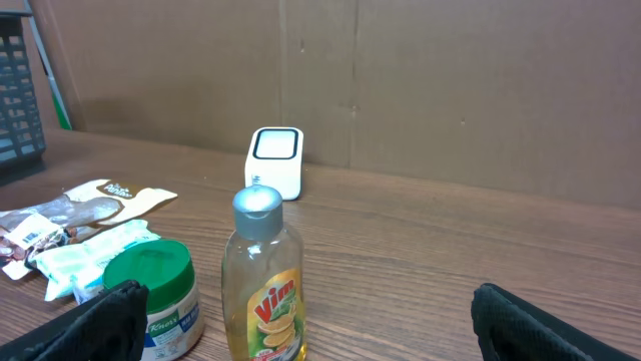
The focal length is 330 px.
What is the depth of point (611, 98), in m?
0.47
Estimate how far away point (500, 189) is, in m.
0.57
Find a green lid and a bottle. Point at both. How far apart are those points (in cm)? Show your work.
Green lid: pixel (154, 264), depth ≈ 26.2 cm
Bottle: pixel (263, 299), depth ≈ 21.1 cm
Offset across the image ≈ 9.8 cm
Depth offset = 26.2 - 21.1 = 5.1 cm
Total distance = sqrt(offset across the image^2 + depth offset^2) = sqrt(9.8^2 + 5.1^2) = 11.0 cm
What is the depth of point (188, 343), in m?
0.28
